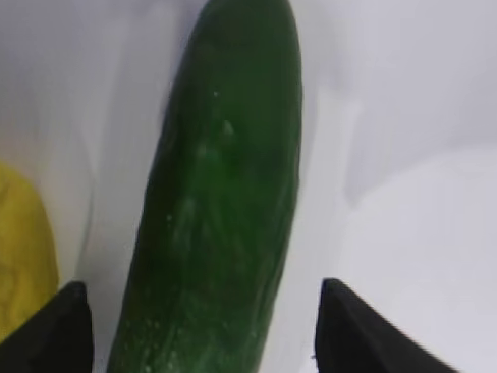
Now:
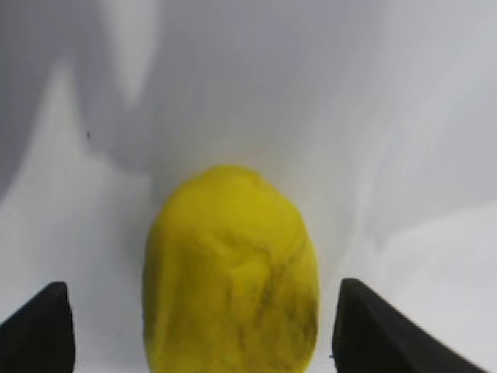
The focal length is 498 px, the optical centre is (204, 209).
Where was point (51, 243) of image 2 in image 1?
out of view
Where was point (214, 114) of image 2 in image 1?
out of view
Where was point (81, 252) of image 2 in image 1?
out of view
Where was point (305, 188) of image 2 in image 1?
[34, 147]
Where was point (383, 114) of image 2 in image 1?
[77, 73]
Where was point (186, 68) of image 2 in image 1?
out of view
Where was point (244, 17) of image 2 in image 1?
out of view
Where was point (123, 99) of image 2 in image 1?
out of view
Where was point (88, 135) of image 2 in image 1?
out of view
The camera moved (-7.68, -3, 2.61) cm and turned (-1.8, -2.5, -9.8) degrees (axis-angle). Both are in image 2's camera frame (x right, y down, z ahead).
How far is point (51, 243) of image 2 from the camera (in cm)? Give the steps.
In image 1: out of view, so can't triangulate
Depth by eye ≈ 16.8 cm
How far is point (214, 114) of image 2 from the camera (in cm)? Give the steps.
In image 1: out of view, so can't triangulate
Depth by eye ≈ 15.0 cm
